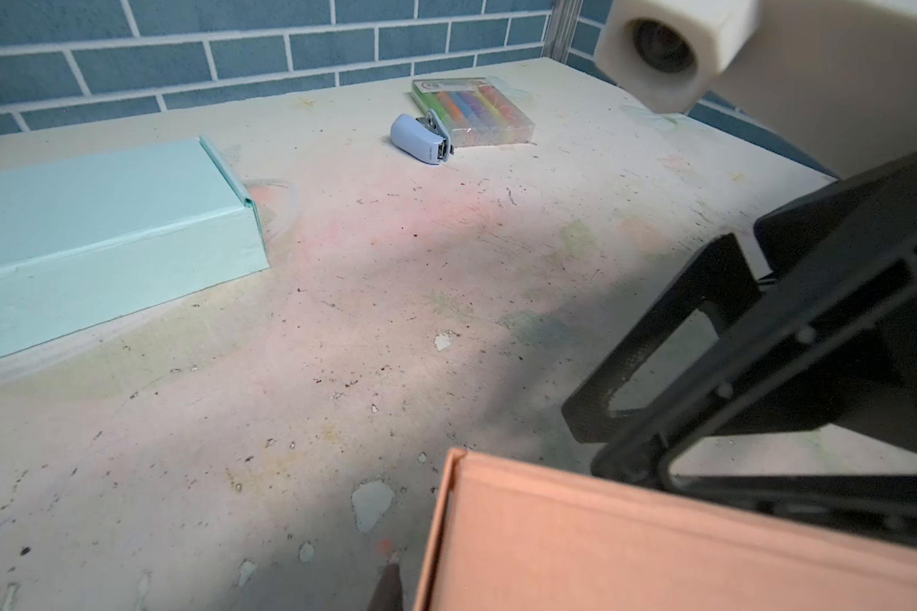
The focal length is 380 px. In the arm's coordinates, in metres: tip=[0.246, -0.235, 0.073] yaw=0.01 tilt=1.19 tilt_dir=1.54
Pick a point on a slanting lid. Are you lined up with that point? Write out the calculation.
Slanting lid: at (41, 209)
Going straight down, the gripper lands at: (421, 581)
Offset right in the picture ≈ -0.210 m
Offset up in the picture ≈ 0.181 m
Picture right, in the arm's axes = (cos(yaw), sin(yaw)) = (cos(0.01), sin(0.01)) = (1.000, 0.010)
Picture up, in the arm's axes = (-sin(yaw), cos(yaw)) = (-0.010, 1.000)
Move = offset right · picture right + offset up · picture up = -0.210 · (1.000, 0.010) + 0.181 · (-0.010, 1.000) = (-0.212, 0.179) m
Target = tip + move = (0.246, -0.235) + (-0.212, 0.179) = (0.034, -0.056) m
Length of the move = √((-0.212)² + 0.179²) = 0.277 m
Lined up (within 0.02 m)? 0.277 ≥ 0.02, so no
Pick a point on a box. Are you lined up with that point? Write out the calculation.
Box: at (60, 245)
Going straight down, the gripper lands at: (421, 581)
Offset right in the picture ≈ -0.184 m
Offset up in the picture ≈ 0.152 m
Picture right, in the arm's axes = (cos(yaw), sin(yaw)) = (cos(0.01), sin(0.01)) = (1.000, 0.010)
Picture up, in the arm's axes = (-sin(yaw), cos(yaw)) = (-0.010, 1.000)
Move = offset right · picture right + offset up · picture up = -0.184 · (1.000, 0.010) + 0.152 · (-0.010, 1.000) = (-0.186, 0.150) m
Target = tip + move = (0.246, -0.235) + (-0.186, 0.150) = (0.060, -0.085) m
Length of the move = √((-0.186)² + 0.150²) = 0.239 m
Lined up (within 0.02 m)? 0.239 ≥ 0.02, so no
